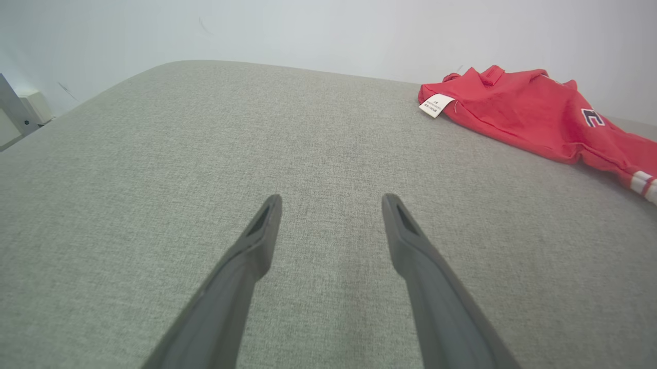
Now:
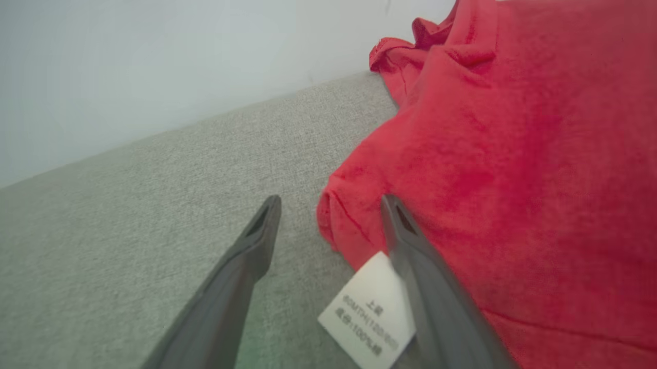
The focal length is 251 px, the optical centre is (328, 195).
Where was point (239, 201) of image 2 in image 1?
[389, 96]
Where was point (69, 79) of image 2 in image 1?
[277, 42]
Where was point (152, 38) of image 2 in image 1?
[332, 41]
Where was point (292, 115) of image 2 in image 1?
[407, 86]
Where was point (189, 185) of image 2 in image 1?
[369, 88]
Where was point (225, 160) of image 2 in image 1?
[381, 87]
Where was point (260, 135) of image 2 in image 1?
[394, 86]
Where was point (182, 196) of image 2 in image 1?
[367, 89]
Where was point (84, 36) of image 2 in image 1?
[300, 26]
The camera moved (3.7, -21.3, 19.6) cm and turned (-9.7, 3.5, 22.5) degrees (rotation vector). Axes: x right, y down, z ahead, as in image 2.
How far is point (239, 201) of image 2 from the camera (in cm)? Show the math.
Same point in image 1: (389, 96)
Lens distortion: small
Corrected for the turn = (389, 96) rotated by (9.7, -3.5, -22.5) degrees = (324, 30)
Disparity in y = 30 − 201 = -171 px
Pixels from centre = 30 − 195 = -165 px
Depth = (focal length × move down − pixels from centre × move ahead) / disparity = (251 × (-21.3) − (-165) × 19.6) / (-171) = (-5346.3 − (-3234)) / (-171) = -2112.3 / (-171) = 12.4 cm
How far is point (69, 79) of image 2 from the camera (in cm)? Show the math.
Same point in image 1: (277, 42)
Lens distortion: too large to triangulate
Depth ≈ 29.7 cm
